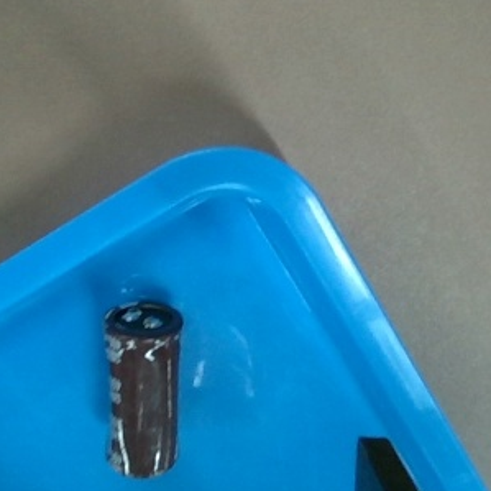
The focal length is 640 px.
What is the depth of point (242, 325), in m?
0.253
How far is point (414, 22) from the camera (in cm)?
21.9
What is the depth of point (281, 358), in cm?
25.8
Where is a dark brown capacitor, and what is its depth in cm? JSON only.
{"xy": [143, 330], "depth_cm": 22.4}
